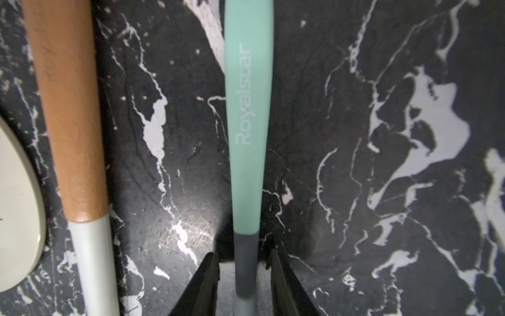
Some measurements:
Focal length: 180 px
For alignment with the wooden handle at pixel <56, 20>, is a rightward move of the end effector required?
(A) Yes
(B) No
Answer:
(B)
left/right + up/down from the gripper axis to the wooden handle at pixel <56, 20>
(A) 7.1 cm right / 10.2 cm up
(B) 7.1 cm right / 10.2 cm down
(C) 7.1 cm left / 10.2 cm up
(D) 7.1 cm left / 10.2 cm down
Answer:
(C)
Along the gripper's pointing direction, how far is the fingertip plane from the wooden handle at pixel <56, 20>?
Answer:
1.7 cm
